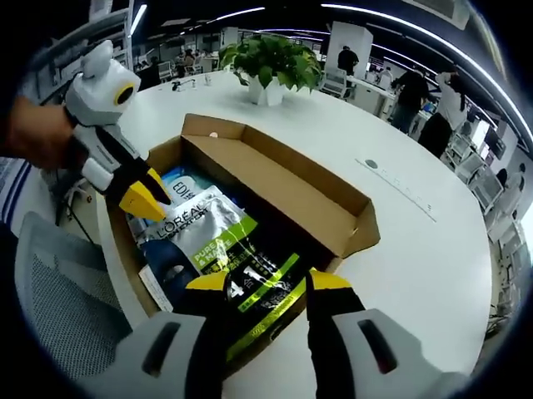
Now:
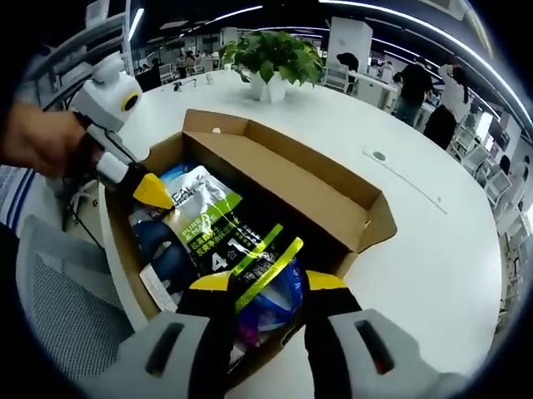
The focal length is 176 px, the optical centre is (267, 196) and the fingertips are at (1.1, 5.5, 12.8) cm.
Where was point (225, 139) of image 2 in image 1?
[222, 144]
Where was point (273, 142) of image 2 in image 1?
[268, 148]
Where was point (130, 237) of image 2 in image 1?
[129, 238]
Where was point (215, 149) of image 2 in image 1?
[212, 154]
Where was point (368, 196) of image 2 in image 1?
[357, 204]
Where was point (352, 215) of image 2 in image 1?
[341, 222]
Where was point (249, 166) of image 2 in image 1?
[244, 172]
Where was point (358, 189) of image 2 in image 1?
[348, 197]
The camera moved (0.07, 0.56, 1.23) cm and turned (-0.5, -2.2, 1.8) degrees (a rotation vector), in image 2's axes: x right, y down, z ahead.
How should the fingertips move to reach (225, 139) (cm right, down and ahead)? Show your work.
Same point in image 1: (222, 144)
Lens distortion: small
With the camera's turn undone = (222, 144) rotated by (0.5, 2.2, -1.8) degrees = (227, 144)
Disparity in y = 144 - 139 = 5 px, too small to triangulate
Depth by eye ≈ 29.0 cm
Right of the camera ≈ -7.3 cm
Down from the camera ≈ -10.1 cm
Offset = (right, down, depth) - fingertips = (-7.3, -10.1, 29.0) - (1.1, 5.5, 12.8) = (-8.4, -15.6, 16.2) cm
Between the fingers? no
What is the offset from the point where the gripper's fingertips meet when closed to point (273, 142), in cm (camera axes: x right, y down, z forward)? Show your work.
Same point in image 1: (268, 148)
Lens distortion: small
With the camera's turn undone = (268, 148) rotated by (0.5, 2.2, -1.8) degrees = (273, 146)
Disparity in y = 146 - 142 = 4 px, too small to triangulate
Depth by eye ≈ 33.0 cm
Right of the camera ≈ 1.3 cm
Down from the camera ≈ -10.5 cm
Offset = (right, down, depth) - fingertips = (1.3, -10.5, 33.0) - (1.1, 5.5, 12.8) = (0.2, -16.0, 20.2) cm
Between the fingers? no
